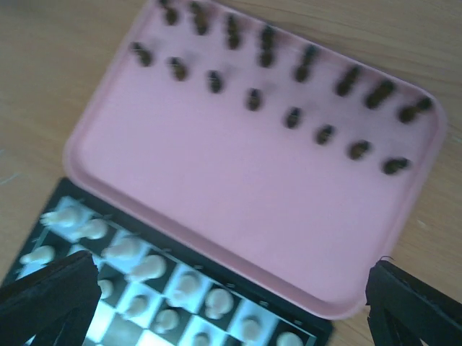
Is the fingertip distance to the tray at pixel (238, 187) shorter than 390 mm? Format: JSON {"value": true}
